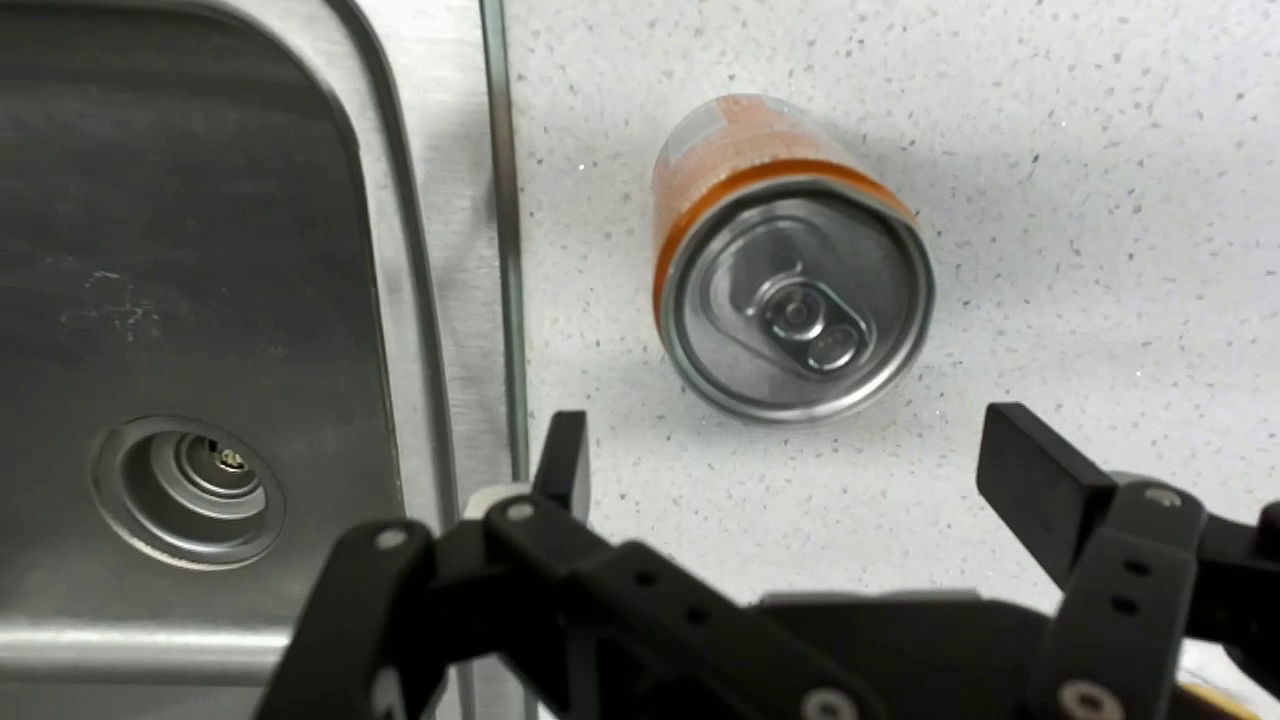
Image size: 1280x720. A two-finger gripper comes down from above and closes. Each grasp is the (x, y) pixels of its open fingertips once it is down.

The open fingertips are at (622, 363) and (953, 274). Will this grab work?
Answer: Yes

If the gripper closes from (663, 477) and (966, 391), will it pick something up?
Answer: No

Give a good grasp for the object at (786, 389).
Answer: [[623, 331], [931, 184]]

